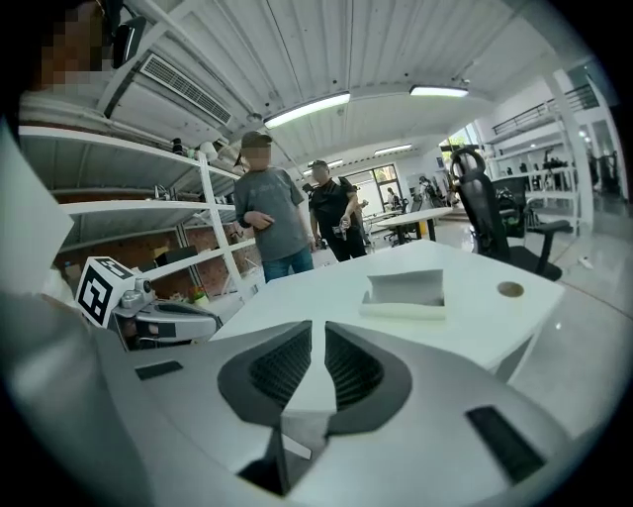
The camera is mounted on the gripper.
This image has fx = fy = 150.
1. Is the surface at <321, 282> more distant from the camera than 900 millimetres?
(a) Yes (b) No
b
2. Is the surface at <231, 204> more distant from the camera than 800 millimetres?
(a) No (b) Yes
b
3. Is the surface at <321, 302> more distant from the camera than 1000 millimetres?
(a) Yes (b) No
b
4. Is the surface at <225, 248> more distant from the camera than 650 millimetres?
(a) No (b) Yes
b
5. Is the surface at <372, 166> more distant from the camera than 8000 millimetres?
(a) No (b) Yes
a
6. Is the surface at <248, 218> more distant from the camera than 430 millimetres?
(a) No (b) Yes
b
